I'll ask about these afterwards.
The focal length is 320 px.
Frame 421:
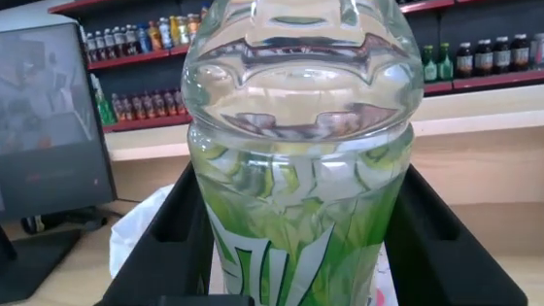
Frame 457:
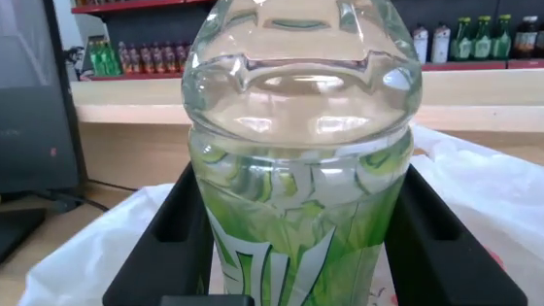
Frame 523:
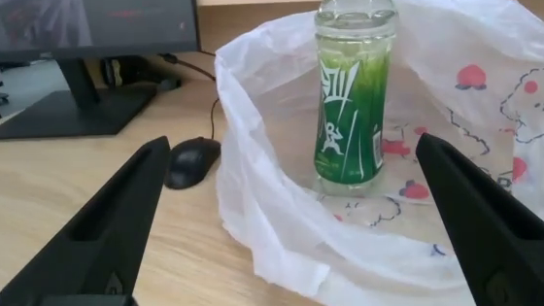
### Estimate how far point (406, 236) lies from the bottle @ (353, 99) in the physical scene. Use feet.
0.4 feet

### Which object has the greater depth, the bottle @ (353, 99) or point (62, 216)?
point (62, 216)

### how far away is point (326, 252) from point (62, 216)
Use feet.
1.0 feet

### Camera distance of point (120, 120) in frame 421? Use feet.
6.9 feet

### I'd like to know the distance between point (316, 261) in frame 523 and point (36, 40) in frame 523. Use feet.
1.9 feet

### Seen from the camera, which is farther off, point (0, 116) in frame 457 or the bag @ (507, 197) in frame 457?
point (0, 116) in frame 457

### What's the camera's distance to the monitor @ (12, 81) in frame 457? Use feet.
1.1 feet

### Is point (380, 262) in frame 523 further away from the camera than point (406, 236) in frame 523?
no

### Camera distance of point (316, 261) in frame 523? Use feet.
0.8 feet

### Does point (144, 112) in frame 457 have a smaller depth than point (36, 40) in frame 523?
yes

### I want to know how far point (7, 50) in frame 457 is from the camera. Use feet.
1.0 feet

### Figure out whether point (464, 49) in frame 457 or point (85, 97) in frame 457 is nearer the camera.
point (85, 97) in frame 457

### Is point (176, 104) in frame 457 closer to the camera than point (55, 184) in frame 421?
yes

